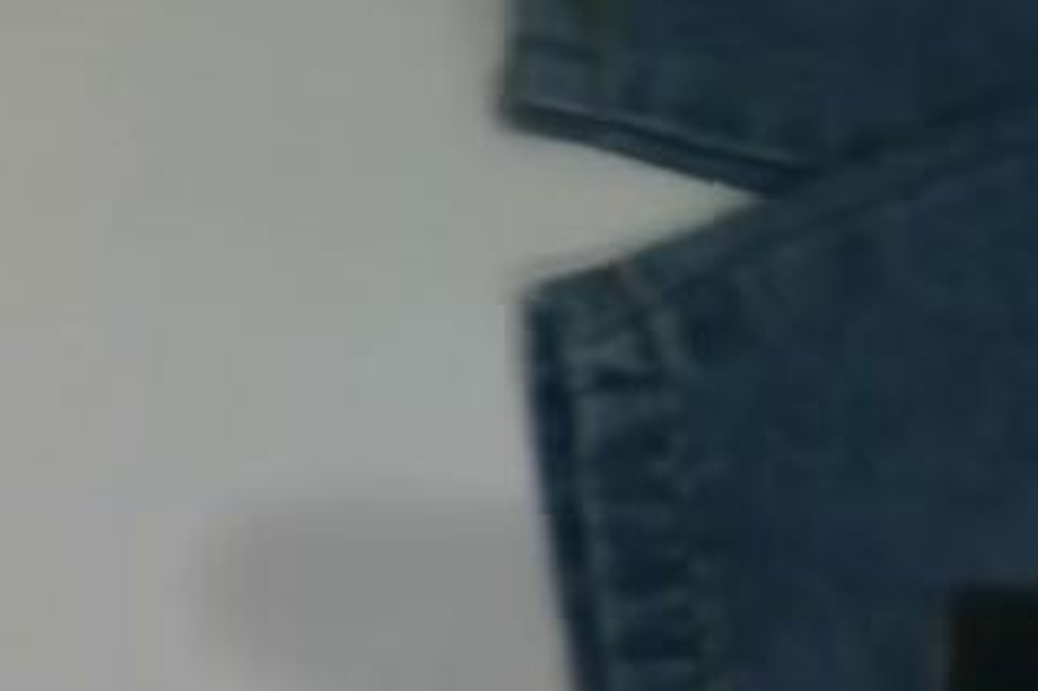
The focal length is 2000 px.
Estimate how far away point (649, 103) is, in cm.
31.1
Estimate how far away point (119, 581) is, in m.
0.288
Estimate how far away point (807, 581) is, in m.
0.298
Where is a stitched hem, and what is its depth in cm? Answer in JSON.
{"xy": [643, 653], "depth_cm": 29.3}
